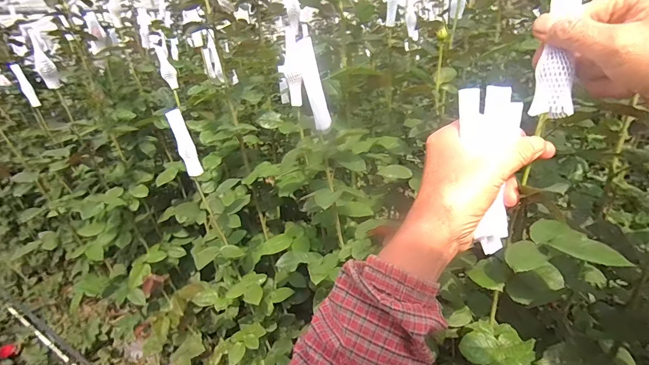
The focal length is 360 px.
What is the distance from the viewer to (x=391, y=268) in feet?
0.911

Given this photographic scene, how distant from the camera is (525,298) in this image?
381 mm

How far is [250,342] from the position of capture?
0.727 meters

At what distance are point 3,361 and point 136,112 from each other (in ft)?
4.847

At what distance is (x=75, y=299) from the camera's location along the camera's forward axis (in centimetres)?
174.0

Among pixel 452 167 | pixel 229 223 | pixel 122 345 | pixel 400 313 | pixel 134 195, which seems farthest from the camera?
pixel 122 345

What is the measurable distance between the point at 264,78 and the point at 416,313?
66.8 centimetres

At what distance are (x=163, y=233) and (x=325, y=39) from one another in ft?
2.236

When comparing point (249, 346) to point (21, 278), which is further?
point (21, 278)

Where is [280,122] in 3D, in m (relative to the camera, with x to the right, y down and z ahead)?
(-0.094, -0.128, 0.776)

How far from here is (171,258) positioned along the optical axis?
96.4cm

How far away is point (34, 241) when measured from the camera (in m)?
1.705

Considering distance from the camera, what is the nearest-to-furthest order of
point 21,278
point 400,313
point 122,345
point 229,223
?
1. point 400,313
2. point 229,223
3. point 122,345
4. point 21,278

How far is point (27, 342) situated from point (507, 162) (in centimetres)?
202.2

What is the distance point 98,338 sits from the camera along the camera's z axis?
1461 millimetres

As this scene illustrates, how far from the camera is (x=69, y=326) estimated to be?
164.2cm

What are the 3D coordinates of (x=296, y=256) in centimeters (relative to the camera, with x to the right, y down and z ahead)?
(-3.9, 10.6, 51.9)

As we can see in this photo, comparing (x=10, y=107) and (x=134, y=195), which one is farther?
(x=10, y=107)

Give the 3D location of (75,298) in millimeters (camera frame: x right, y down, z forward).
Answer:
(-1194, 556, 1741)

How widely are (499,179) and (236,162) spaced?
68.6 cm

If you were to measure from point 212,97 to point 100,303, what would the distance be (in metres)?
1.422

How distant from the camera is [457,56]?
77.3 centimetres

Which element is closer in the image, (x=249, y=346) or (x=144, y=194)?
(x=249, y=346)
